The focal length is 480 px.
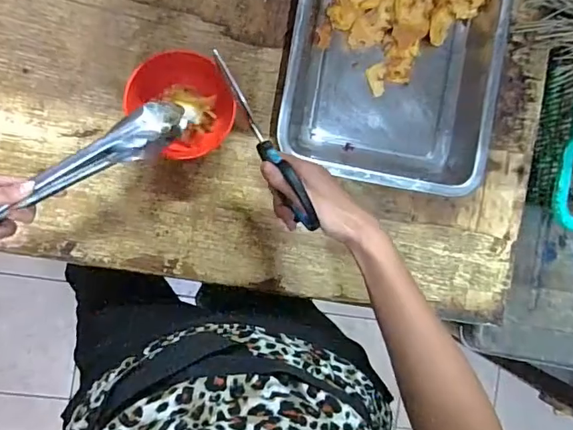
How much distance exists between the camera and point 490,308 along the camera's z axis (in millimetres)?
615

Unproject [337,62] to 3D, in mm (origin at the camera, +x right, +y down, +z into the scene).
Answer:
(60, -181, 561)

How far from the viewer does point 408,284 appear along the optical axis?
0.424 metres

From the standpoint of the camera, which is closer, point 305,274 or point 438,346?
point 438,346

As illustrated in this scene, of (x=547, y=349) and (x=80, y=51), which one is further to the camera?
(x=547, y=349)

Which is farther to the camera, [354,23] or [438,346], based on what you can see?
[354,23]

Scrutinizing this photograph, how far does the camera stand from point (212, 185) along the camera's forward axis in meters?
0.541

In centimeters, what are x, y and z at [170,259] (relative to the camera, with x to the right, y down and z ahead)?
(-13.2, 4.9, 53.6)

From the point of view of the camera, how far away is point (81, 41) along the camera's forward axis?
0.509 m

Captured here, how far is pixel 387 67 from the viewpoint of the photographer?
0.568 metres

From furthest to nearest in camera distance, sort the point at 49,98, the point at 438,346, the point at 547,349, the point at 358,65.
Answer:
the point at 547,349 > the point at 358,65 > the point at 49,98 > the point at 438,346

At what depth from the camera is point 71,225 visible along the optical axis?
1.678 ft

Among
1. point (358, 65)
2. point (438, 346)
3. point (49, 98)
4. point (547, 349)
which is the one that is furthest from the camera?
point (547, 349)

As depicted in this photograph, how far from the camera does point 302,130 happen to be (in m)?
0.562

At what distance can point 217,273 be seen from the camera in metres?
0.546

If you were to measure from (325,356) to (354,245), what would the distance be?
106 millimetres

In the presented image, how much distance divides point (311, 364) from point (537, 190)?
1.437ft

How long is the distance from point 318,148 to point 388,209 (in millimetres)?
113

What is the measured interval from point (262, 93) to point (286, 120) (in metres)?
0.059

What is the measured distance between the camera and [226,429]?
1.038ft

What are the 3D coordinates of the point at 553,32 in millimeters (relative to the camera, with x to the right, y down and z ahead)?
(320, -219, 578)

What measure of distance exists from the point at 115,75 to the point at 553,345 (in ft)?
2.267

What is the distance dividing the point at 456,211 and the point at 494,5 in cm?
25.0
